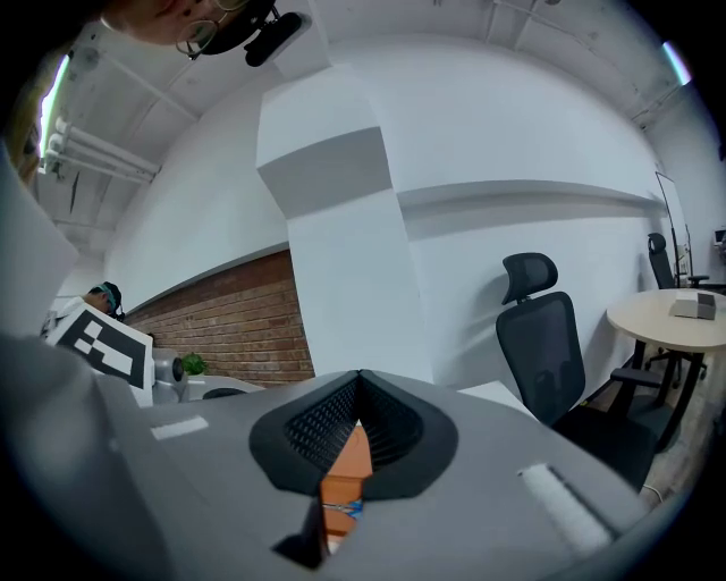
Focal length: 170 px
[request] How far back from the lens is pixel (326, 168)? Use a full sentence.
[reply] The photo places pixel (326, 168) at a depth of 18.5in.
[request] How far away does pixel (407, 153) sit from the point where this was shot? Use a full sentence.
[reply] The distance between the lens and pixel (407, 153) is 21.5in.
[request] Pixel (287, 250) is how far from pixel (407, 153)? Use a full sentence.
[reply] A straight line from pixel (407, 153) to pixel (287, 250) would be 26.8in long.
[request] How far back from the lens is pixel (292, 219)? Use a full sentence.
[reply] Pixel (292, 219) lies at roughly 23.2in from the camera.
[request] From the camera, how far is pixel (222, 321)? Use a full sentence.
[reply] The photo places pixel (222, 321) at a depth of 34.6in.
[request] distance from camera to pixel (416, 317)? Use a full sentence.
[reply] Relative to the camera, pixel (416, 317) sits at a depth of 20.9in.
